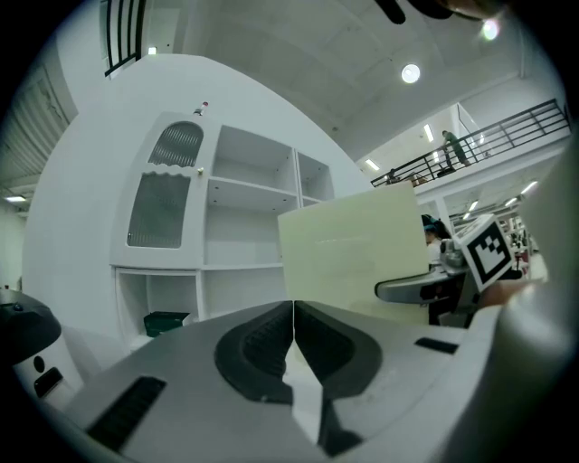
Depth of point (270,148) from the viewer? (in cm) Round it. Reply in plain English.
Point (270,148) has a depth from the camera of 70 centimetres.

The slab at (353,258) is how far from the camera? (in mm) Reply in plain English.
The camera is separated from the slab at (353,258) by 191 millimetres.

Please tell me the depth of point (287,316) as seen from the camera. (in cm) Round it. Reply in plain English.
The distance from the camera to point (287,316) is 10 centimetres.

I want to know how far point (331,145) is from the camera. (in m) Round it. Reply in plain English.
The depth of point (331,145) is 1.49 metres.

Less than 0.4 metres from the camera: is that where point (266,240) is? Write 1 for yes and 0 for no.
0

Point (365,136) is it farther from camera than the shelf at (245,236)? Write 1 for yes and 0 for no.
1

